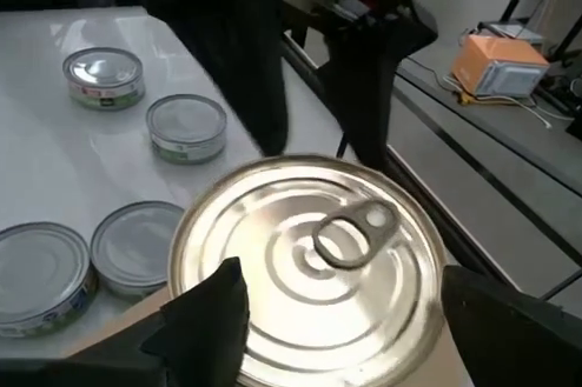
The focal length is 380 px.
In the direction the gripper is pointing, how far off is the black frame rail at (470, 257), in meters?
Approximately 0.251 meters

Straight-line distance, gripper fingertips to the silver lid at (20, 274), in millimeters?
Approximately 270 millimeters

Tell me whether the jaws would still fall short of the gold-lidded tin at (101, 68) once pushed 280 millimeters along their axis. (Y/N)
Y

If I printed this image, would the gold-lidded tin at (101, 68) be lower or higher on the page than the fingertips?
Higher

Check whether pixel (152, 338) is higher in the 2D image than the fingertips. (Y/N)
N

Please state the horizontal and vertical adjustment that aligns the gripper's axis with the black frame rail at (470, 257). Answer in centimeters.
Right 15.0 centimeters / down 12.1 centimeters

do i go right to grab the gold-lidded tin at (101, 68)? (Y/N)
N

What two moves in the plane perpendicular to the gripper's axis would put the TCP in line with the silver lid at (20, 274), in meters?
Left 0.218 meters / down 0.079 meters

